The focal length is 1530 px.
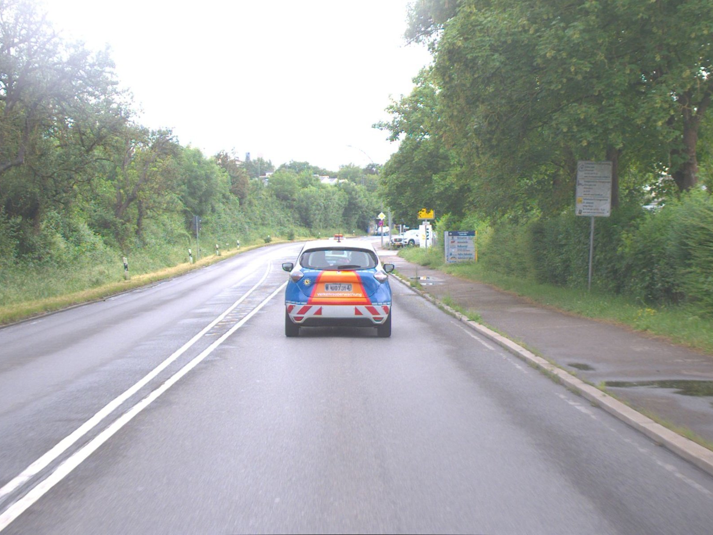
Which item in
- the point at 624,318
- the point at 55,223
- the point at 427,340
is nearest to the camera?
the point at 427,340

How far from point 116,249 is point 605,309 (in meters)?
44.7

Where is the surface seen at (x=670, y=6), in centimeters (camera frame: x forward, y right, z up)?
(3039, 625, 514)

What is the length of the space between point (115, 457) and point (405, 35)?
34.8 m

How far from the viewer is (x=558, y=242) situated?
43.1 m

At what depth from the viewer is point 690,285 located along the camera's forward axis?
92.5 feet

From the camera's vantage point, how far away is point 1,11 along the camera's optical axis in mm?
44074

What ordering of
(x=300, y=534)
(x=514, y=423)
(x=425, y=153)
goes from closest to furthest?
(x=300, y=534)
(x=514, y=423)
(x=425, y=153)

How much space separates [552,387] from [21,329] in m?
13.2

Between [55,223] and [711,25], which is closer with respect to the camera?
[711,25]

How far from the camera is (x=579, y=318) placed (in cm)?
2567

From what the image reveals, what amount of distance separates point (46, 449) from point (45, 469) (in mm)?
845

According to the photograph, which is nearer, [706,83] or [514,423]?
[514,423]

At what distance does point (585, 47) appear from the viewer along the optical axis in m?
29.4

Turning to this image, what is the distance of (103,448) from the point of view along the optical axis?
10.6 metres

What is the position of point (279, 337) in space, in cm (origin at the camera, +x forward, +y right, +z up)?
(2270, -115, -103)

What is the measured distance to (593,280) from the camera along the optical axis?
1312 inches

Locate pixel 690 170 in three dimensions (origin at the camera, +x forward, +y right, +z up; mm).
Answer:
(32340, 7074, 2047)

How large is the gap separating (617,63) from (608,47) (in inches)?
31.7

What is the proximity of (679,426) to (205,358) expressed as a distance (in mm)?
8203

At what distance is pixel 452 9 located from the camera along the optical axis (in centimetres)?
3753

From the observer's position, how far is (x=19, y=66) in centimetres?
4331
